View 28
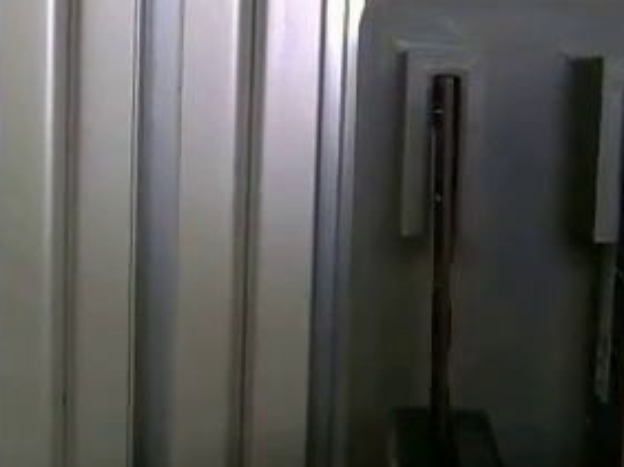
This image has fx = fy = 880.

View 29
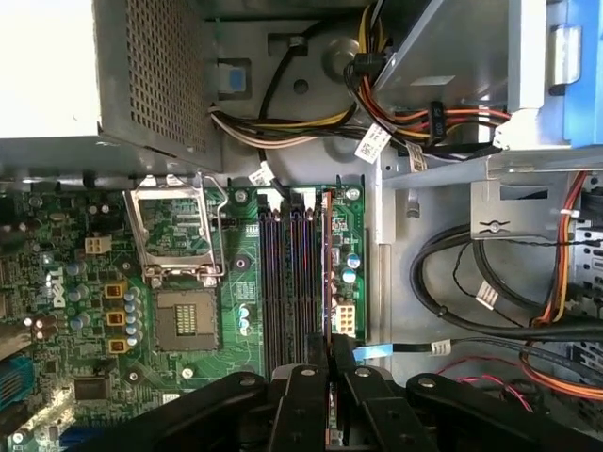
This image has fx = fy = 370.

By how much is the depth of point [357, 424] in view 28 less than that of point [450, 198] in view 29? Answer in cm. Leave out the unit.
6.2
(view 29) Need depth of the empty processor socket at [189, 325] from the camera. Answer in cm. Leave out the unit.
24.5
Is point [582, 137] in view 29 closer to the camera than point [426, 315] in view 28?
yes
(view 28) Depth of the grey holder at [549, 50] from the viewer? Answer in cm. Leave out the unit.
17.5
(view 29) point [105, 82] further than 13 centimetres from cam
no
